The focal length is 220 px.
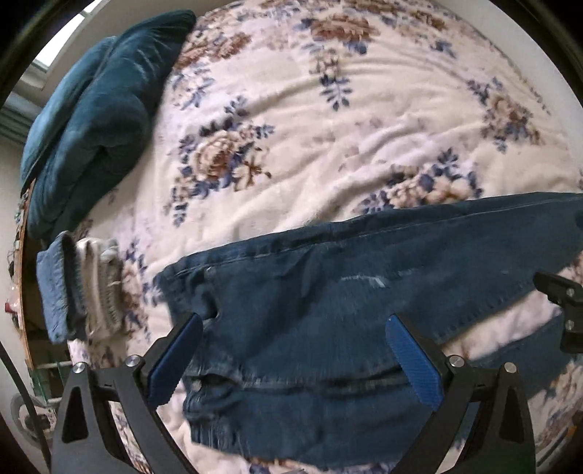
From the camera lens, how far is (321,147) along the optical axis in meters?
0.287

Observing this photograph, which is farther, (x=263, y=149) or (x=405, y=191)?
(x=263, y=149)

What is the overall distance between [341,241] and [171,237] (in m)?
0.274

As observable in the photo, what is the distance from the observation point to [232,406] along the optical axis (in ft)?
0.782

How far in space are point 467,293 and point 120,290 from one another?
1.889 ft

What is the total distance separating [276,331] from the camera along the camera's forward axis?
25.7cm

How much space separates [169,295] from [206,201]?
0.528 feet

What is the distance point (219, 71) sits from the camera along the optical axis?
36.3 centimetres

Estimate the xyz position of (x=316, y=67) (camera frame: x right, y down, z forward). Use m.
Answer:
(0.044, -0.319, 0.299)

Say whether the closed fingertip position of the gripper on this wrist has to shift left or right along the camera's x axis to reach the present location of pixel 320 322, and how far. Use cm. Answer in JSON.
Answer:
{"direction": "right", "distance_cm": 3.3}

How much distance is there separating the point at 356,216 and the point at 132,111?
0.488m

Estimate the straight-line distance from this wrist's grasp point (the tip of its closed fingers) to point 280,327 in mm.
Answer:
141

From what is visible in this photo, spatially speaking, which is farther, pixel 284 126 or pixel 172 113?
pixel 172 113

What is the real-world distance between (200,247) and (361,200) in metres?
0.236

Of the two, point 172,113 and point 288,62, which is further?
point 172,113

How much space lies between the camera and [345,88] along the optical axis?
28.3 centimetres

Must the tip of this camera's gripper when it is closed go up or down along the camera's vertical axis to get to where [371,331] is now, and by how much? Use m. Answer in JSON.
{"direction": "down", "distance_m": 0.059}

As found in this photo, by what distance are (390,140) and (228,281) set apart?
29.3 centimetres

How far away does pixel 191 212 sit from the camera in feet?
1.087

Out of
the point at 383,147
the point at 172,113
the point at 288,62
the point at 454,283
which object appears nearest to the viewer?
the point at 454,283

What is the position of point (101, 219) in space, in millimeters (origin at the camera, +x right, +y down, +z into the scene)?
(-499, -73, 422)

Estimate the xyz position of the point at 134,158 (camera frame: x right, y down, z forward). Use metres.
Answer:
(-0.356, -0.202, 0.383)

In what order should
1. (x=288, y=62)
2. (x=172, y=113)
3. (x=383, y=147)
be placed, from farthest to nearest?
(x=172, y=113) → (x=288, y=62) → (x=383, y=147)

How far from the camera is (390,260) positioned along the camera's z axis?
24.0 cm

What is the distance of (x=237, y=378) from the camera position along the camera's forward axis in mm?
248

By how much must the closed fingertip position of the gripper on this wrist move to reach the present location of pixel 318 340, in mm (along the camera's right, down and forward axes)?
(31, 72, 111)

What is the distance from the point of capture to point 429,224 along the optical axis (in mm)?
233
